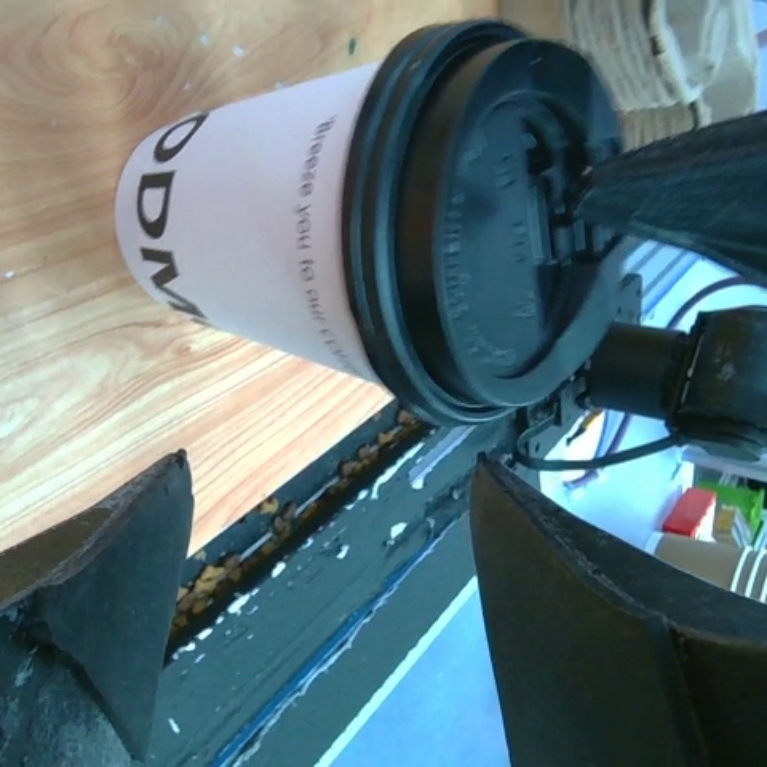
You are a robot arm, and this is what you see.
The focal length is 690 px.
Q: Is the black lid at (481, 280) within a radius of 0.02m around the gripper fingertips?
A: nope
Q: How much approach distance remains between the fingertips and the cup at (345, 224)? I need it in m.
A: 0.026m
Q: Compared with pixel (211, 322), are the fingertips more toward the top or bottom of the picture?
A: bottom
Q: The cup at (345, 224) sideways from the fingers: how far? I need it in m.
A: right: 0.003m
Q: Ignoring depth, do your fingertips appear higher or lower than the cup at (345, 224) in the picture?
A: lower
